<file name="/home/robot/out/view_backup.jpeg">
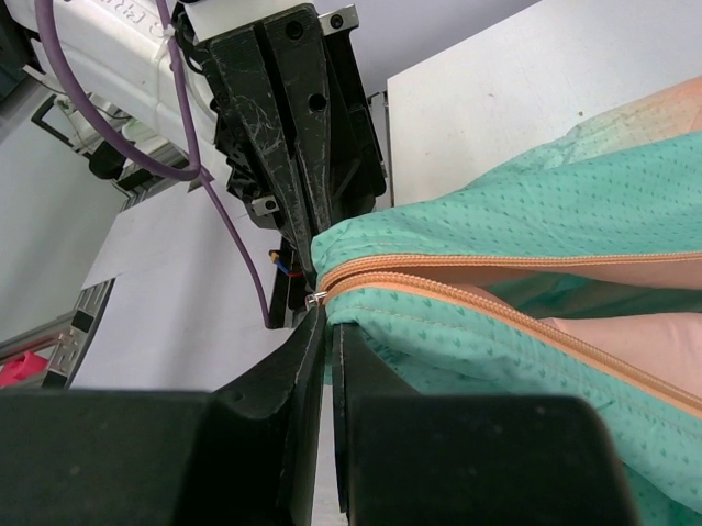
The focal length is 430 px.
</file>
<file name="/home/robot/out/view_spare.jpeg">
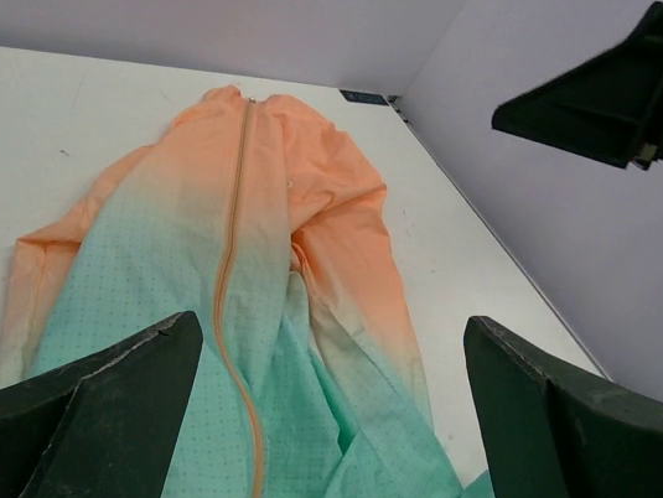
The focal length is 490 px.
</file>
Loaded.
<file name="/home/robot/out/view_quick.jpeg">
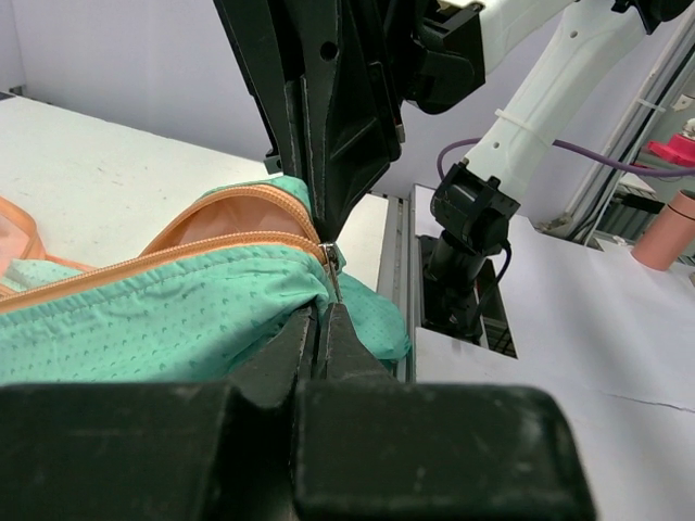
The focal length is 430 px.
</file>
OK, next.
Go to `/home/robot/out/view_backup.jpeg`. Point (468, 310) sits 0.135 meters from the camera.
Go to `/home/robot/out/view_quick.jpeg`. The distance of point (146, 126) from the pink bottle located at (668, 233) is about 0.960 meters.
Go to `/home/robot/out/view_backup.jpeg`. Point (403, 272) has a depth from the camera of 0.146 meters.
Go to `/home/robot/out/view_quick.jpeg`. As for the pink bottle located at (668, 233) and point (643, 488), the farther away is the pink bottle located at (668, 233).
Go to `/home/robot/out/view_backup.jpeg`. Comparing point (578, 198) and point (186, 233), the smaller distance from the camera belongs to point (578, 198).
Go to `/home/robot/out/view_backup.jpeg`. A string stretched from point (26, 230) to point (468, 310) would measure 2.347 meters.
